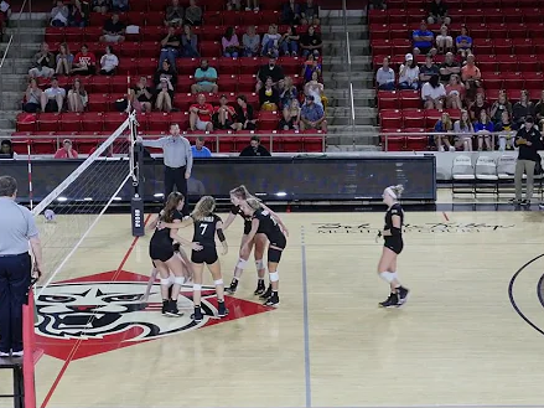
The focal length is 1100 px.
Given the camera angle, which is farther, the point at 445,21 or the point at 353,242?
the point at 445,21

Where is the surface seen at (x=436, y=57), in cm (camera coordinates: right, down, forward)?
(462, -410, 3097)

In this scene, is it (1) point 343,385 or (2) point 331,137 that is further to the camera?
(2) point 331,137

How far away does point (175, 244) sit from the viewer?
15.1 m

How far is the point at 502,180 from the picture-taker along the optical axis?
83.5ft

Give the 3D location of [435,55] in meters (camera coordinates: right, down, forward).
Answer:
(4.59, -4.17, 31.02)

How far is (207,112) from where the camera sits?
92.0 feet

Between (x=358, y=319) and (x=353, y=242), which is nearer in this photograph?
(x=358, y=319)

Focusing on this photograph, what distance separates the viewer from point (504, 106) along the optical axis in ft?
92.0

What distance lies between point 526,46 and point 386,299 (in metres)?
17.5

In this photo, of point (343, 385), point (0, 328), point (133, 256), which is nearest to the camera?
point (0, 328)

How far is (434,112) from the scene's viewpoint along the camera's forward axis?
28.8 m

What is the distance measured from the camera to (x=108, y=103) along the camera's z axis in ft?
97.2

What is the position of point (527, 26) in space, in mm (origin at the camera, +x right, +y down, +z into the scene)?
(7518, -5218, 32543)

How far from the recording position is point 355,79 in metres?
31.6

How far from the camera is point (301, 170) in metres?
24.6

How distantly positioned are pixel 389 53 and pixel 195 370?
20331 millimetres

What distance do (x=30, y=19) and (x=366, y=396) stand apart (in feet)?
81.5

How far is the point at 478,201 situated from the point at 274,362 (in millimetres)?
12798

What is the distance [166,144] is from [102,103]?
336 inches

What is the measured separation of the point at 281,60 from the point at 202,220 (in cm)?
1674

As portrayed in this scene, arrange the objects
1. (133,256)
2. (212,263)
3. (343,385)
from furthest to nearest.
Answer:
1. (133,256)
2. (212,263)
3. (343,385)

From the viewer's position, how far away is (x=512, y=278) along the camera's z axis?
57.3 ft
